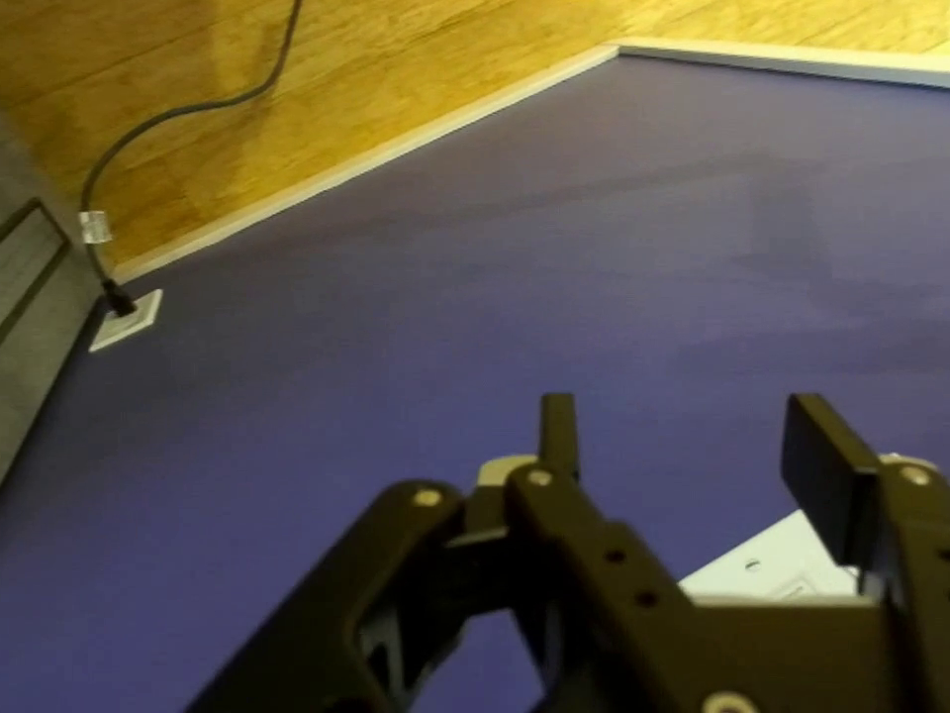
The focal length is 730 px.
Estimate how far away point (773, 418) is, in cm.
38.7
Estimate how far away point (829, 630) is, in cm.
9.1
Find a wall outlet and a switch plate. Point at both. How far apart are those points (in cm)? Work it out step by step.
Wall outlet: pixel (126, 322), depth ≈ 93.8 cm
Switch plate: pixel (754, 563), depth ≈ 31.4 cm
Gap in the image plane ≈ 65.1 cm
Depth gap = 93.8 - 31.4 = 62.4 cm
Distance = √(gap in the image plane² + depth gap²) = √(65.1² + 62.4²) = 90.2 cm
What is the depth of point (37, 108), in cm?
104.6
